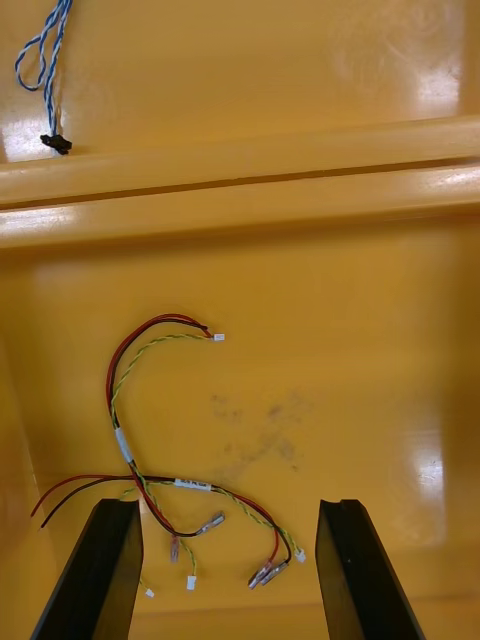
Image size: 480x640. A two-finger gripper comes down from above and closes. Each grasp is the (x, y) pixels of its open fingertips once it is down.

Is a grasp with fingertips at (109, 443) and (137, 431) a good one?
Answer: Yes

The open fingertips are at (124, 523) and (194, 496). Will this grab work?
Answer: Yes

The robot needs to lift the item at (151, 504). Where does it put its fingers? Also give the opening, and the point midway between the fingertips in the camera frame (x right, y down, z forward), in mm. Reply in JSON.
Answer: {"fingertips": [[98, 467], [163, 444]], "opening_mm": 46, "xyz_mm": [-64, 87, 250]}

